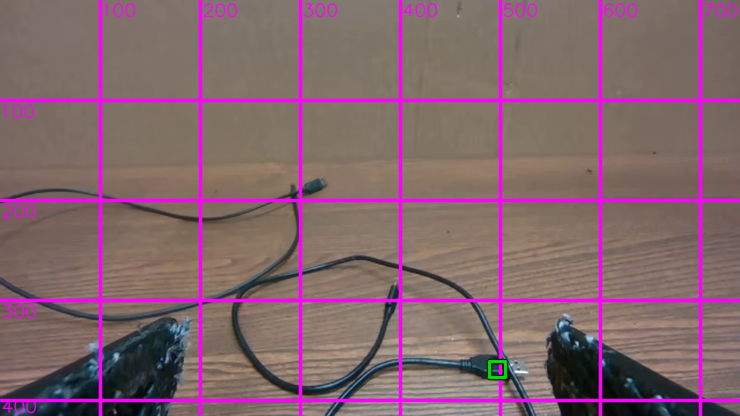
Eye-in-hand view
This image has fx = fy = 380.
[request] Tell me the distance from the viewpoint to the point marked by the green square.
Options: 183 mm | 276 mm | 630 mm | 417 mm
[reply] 276 mm
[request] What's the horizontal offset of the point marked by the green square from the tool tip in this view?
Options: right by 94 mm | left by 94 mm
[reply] right by 94 mm
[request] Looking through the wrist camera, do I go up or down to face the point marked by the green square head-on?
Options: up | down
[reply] down
